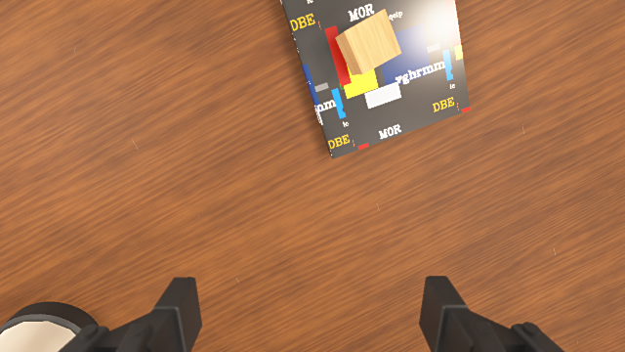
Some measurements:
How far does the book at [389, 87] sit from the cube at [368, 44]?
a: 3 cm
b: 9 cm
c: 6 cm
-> c
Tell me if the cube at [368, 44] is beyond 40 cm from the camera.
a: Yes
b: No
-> b
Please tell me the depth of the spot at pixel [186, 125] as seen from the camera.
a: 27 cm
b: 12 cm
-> a
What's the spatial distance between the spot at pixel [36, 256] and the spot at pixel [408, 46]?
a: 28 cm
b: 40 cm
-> b
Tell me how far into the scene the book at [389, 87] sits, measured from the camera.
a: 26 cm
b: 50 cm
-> a
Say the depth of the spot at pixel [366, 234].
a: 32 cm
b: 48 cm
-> a
